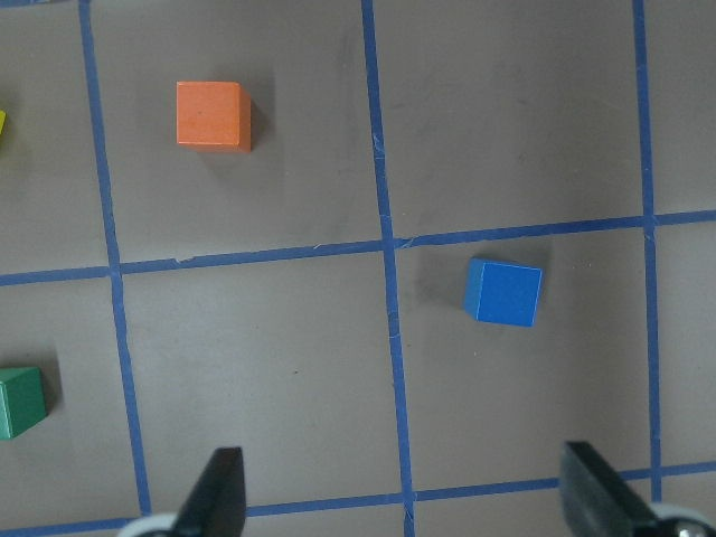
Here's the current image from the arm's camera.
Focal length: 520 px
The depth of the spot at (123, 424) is 47.6 cm.
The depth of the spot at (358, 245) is 46.5 cm.
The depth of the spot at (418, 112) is 45.5 cm.
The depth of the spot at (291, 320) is 47.0 cm.
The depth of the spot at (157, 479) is 48.1 cm.
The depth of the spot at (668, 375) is 48.1 cm.
